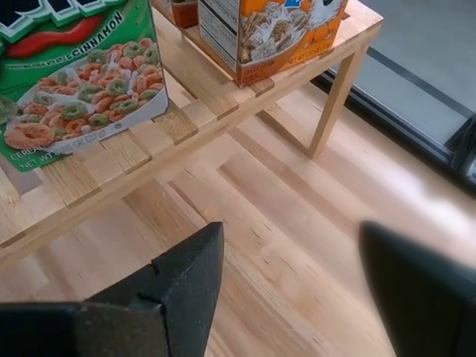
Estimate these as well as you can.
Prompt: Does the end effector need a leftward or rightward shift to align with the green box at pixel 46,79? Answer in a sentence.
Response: The green box at pixel 46,79 lies to the gripper's left.

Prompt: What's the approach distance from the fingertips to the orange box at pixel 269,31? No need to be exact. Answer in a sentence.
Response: Looking down the gripper's axis, the fingertips are behind the orange box at pixel 269,31 by 8 cm.

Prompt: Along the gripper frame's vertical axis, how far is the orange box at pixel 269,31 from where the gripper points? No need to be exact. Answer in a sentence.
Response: In the end effector frame, the vertical misalignment between the approach axis and the orange box at pixel 269,31 is 7 cm up.

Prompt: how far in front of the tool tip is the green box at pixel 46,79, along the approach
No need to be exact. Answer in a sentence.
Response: The green box at pixel 46,79 lies ahead of the gripper tips, along the gripper axis, by 2 cm.

